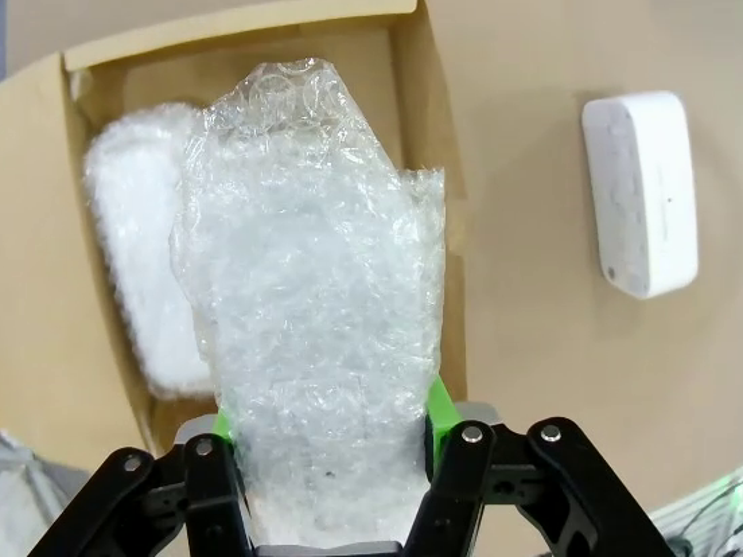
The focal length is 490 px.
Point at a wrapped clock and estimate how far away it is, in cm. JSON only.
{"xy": [312, 300], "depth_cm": 10.3}
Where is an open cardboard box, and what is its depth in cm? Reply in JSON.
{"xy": [427, 141], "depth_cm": 26.0}
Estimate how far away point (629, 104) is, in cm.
25.3
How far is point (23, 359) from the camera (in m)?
0.26
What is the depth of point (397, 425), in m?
0.12
